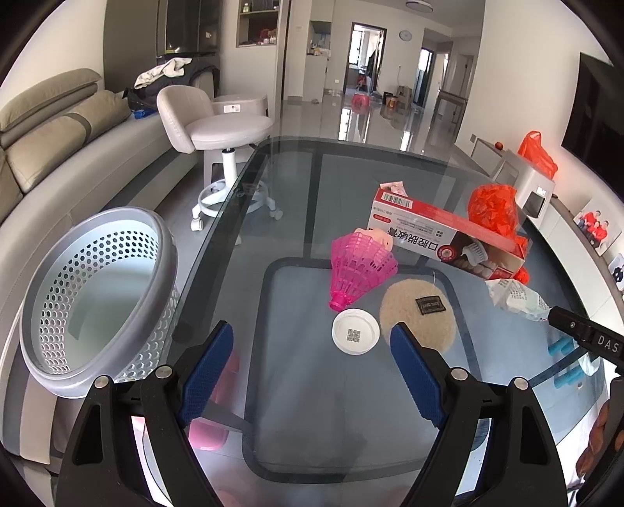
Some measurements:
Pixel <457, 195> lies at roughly 46.3 cm from the camera.
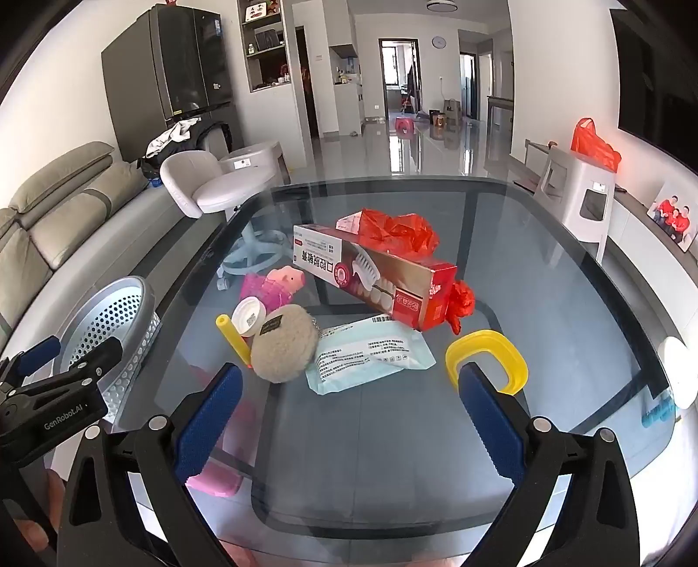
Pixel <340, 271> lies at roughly 27.1 cm from the camera.
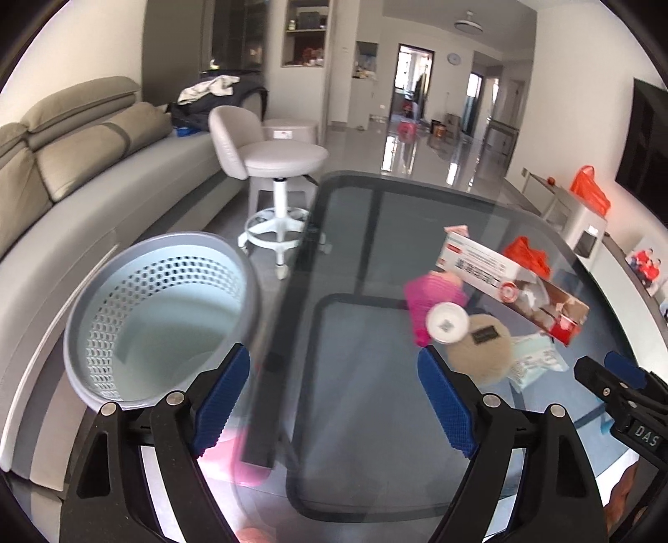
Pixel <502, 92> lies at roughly 347.0 cm from the camera.
